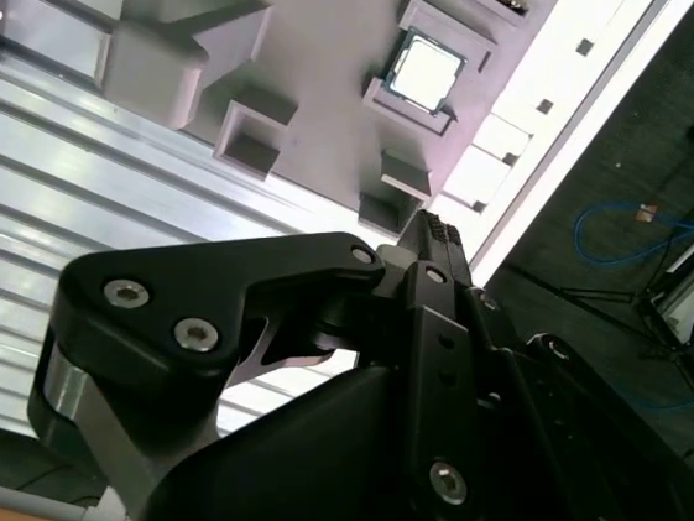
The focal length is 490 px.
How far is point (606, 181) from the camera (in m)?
1.267
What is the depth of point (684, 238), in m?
1.352
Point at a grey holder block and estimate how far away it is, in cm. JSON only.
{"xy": [161, 69], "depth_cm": 16.3}
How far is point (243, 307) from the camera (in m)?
0.083
